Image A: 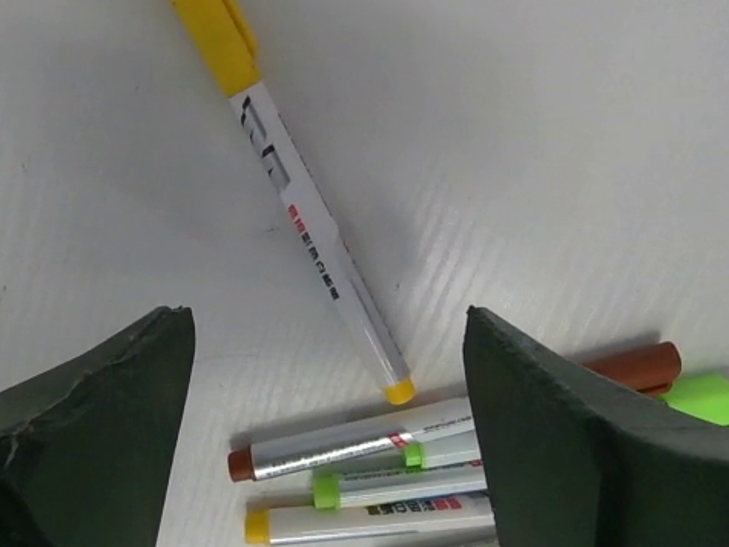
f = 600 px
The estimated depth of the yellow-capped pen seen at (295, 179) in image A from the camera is 16.0 cm.
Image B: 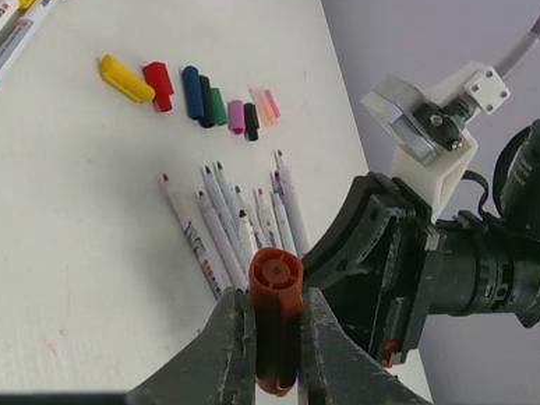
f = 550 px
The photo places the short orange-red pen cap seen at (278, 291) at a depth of 11.6 cm.
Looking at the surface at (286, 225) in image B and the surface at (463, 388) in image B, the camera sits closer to the surface at (286, 225) in image B.
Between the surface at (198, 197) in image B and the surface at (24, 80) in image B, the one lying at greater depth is the surface at (198, 197) in image B.
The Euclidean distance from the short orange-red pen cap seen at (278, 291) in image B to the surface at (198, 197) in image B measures 29.5 cm.
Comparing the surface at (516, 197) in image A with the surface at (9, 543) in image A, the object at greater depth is the surface at (516, 197) in image A.
